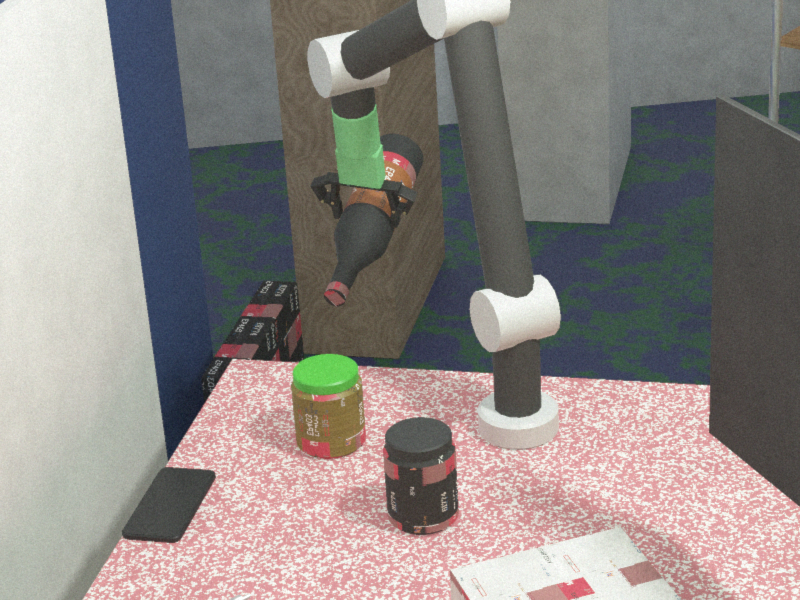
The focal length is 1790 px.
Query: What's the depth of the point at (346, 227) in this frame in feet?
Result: about 8.0 feet
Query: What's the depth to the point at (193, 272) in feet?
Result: about 11.8 feet
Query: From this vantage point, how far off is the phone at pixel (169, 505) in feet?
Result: about 6.8 feet
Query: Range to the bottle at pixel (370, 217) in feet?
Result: about 8.0 feet
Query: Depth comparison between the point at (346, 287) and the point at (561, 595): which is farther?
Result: the point at (346, 287)
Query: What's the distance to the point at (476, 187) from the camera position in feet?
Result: about 6.8 feet
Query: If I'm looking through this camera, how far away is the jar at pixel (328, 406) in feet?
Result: about 7.0 feet
